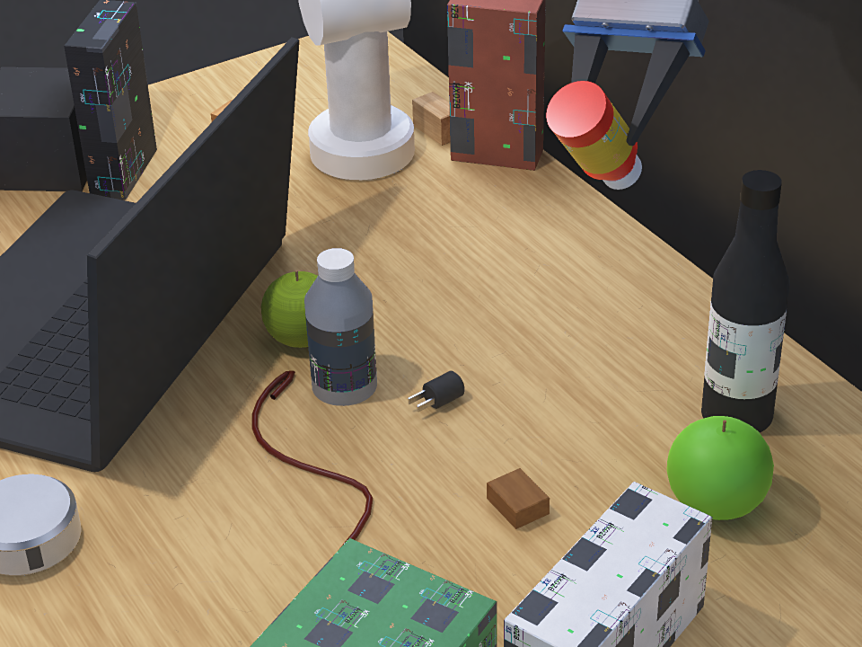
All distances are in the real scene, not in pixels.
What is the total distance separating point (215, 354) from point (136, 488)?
17.9cm

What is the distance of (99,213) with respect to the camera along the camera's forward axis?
170.3 centimetres

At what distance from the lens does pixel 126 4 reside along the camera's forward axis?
1710mm

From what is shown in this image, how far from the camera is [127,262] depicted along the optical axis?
52.23 inches

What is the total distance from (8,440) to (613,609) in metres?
0.556

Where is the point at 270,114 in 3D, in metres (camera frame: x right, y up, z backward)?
(-0.141, 0.183, -1.522)

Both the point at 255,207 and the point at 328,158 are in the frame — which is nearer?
the point at 255,207

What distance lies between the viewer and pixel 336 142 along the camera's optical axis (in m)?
1.753

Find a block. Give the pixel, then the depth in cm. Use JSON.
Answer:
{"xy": [518, 498], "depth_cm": 135.3}

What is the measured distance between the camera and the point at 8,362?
1.517m

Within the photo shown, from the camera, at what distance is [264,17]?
355.1 cm

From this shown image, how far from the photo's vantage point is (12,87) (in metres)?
1.753

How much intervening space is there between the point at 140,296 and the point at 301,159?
18.04 inches

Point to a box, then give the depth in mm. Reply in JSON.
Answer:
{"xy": [39, 131], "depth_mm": 1716}

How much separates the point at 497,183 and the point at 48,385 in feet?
1.679

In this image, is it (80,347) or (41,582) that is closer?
(41,582)

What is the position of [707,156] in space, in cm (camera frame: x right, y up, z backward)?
(26.2, 15.8, -164.3)

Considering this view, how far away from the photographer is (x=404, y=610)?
3.980ft

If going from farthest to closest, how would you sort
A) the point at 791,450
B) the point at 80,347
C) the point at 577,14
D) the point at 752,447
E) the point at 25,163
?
the point at 25,163, the point at 80,347, the point at 791,450, the point at 752,447, the point at 577,14
